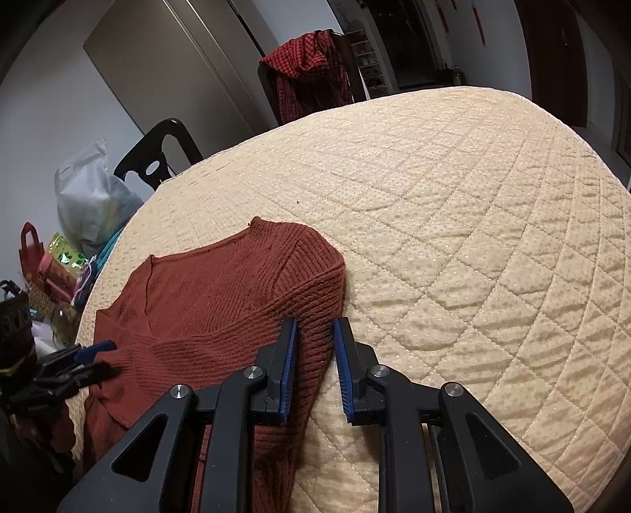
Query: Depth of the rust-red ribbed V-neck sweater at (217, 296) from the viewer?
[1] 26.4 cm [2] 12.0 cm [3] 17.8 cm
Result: [3]
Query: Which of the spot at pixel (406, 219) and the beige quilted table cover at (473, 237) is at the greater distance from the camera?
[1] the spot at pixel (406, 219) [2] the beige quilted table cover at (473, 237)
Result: [1]
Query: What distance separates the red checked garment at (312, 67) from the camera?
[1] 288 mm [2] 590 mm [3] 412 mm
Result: [2]
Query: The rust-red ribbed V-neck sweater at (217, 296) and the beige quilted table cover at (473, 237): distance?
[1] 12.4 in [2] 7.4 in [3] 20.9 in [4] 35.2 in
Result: [2]
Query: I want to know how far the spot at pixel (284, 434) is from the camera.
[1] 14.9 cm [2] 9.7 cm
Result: [2]
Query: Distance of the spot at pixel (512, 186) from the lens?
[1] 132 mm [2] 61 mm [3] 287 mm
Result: [1]
